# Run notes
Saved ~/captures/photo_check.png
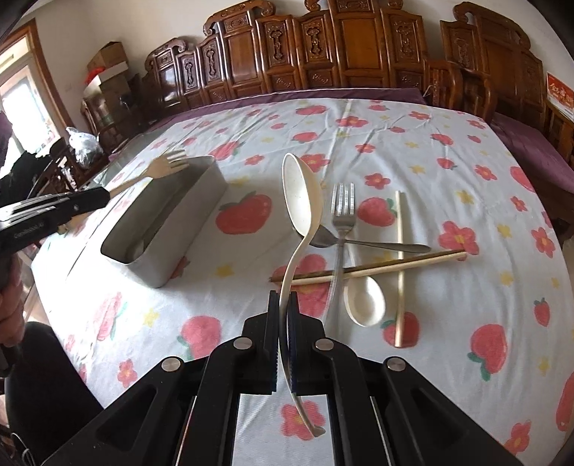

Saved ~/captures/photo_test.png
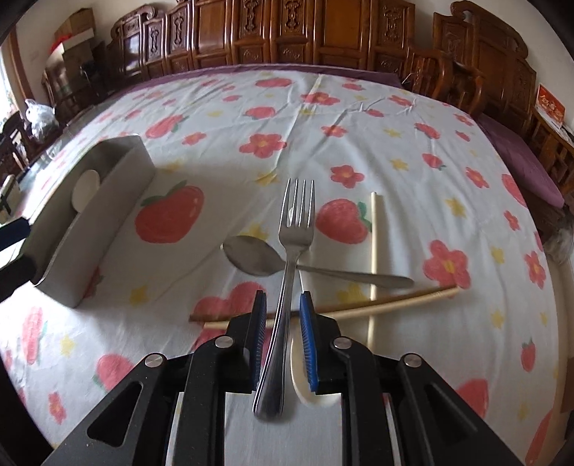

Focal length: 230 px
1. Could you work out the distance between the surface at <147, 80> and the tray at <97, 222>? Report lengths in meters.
1.622 meters
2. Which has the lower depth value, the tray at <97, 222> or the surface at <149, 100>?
the tray at <97, 222>
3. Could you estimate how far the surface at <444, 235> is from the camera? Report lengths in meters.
0.185 meters
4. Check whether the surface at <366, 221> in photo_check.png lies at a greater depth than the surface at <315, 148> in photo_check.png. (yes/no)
no
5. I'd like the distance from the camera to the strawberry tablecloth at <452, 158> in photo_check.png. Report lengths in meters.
0.303 meters
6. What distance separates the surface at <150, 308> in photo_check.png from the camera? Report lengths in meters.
0.230 meters
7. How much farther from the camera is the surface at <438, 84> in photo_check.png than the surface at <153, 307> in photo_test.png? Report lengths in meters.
0.449 meters
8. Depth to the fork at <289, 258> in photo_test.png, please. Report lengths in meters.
0.173 meters
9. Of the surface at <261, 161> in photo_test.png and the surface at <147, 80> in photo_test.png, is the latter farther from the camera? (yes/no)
yes
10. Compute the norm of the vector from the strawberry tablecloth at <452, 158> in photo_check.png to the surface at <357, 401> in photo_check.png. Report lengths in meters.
0.404 meters
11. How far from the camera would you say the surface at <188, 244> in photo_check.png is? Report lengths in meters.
0.282 meters
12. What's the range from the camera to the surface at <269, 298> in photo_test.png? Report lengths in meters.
0.159 meters
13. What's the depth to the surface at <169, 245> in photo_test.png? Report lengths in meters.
0.187 meters
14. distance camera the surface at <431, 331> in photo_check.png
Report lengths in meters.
0.157 meters
